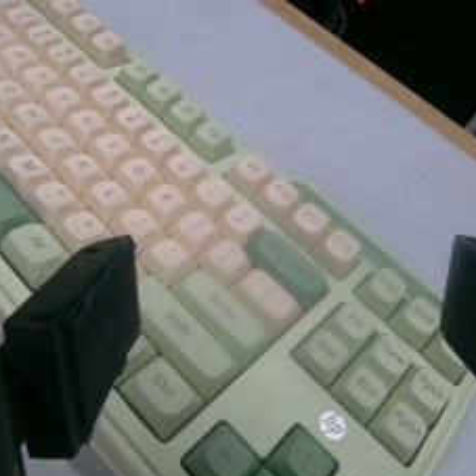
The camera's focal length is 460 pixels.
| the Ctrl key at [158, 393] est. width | 0.02 meters |
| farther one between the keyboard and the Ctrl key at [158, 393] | the keyboard |
